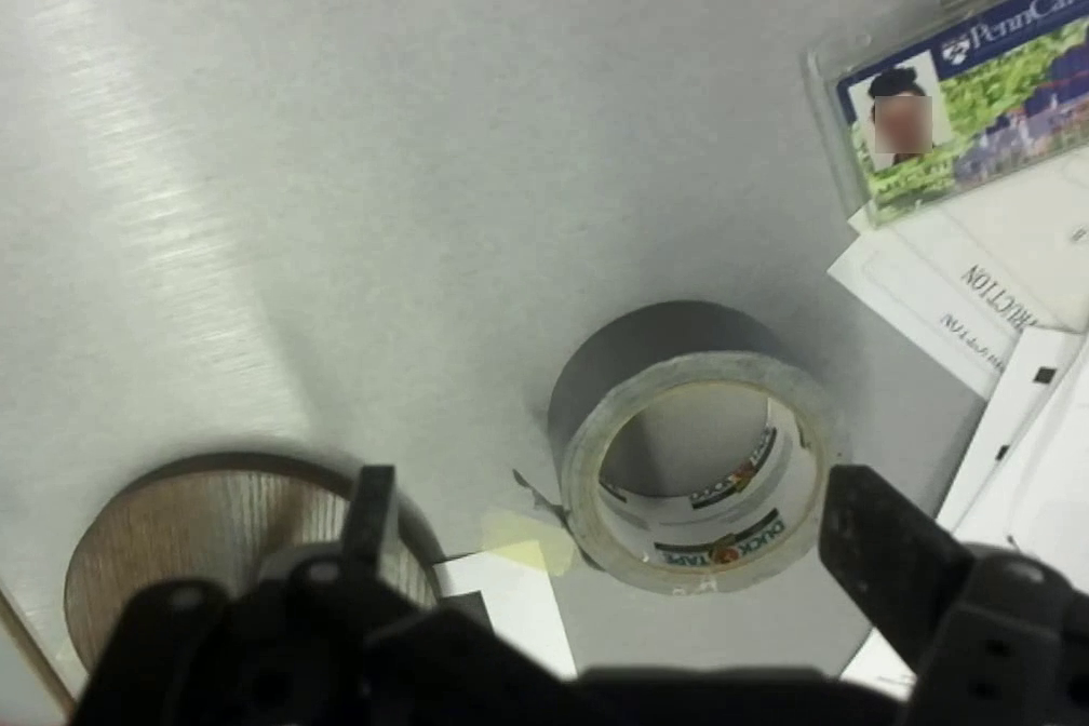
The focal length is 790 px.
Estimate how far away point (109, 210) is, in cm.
29.4
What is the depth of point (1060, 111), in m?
0.27
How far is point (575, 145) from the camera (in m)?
0.28
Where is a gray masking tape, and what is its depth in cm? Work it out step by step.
Location: (706, 541)
Edge pixels: (670, 303), (726, 591)
Span in pixels = √((726 − 670)² + (591 − 303)²) = 293 px
True span ≈ 11.4 cm
Distance = focal length × true span ÷ span in pixels = 790 × 11.4 ÷ 293 = 30.7 cm
